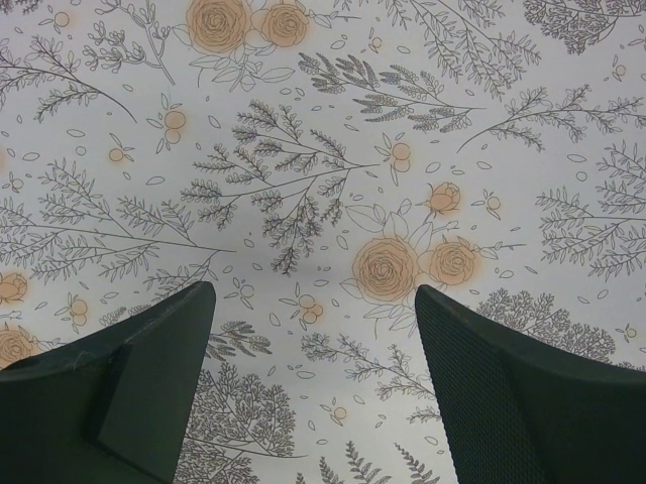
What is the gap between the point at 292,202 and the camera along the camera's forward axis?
0.240m

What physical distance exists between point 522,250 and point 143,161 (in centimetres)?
23.6

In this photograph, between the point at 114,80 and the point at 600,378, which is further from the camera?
the point at 114,80

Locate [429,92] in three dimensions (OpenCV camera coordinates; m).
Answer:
(0.069, -0.092, 0.236)

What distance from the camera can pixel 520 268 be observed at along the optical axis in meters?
0.237

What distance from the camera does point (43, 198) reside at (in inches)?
9.57

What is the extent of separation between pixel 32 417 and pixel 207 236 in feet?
0.620

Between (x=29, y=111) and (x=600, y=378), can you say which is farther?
(x=29, y=111)

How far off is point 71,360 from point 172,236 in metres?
0.173

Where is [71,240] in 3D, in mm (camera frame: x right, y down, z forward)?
(-151, -3, 243)

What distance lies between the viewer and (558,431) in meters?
0.061

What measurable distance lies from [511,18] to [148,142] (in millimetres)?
231

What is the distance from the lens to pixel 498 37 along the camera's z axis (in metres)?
0.234

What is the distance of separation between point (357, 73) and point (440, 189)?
0.281 feet

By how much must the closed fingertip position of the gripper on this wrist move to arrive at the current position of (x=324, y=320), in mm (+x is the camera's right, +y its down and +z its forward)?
(7, 27, 91)

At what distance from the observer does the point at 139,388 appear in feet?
0.296

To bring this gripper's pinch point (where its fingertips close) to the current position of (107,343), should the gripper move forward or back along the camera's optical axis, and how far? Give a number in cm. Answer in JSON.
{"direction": "back", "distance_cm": 6.2}

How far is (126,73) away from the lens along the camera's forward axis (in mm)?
240

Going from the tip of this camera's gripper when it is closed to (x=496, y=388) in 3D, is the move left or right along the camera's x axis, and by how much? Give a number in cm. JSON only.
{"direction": "right", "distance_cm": 3.9}

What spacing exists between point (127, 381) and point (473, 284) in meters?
0.206

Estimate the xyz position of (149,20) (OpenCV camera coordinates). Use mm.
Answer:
(-101, -137, 239)

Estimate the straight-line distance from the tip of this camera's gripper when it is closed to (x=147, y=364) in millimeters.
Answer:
68

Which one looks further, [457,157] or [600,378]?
[457,157]

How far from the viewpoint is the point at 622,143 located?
234 millimetres

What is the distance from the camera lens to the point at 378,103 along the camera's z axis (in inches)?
9.33
